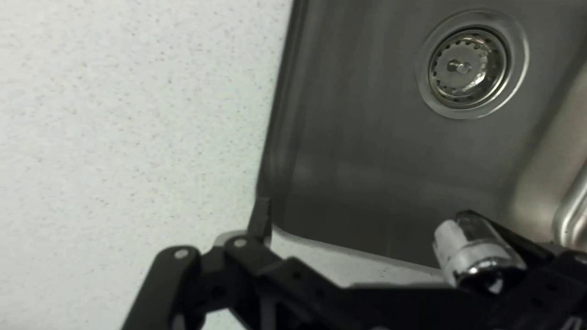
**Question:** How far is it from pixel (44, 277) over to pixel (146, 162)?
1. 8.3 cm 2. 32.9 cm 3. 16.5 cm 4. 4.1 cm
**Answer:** 3

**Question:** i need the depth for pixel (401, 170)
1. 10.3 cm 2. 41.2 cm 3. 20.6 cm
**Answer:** 2

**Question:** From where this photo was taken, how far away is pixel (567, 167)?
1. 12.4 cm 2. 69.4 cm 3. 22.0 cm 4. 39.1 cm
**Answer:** 4

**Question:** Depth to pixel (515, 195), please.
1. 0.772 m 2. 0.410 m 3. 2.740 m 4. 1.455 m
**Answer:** 2

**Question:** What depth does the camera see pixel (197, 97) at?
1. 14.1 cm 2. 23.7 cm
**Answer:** 2

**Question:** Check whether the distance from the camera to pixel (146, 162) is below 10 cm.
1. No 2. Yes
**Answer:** 1

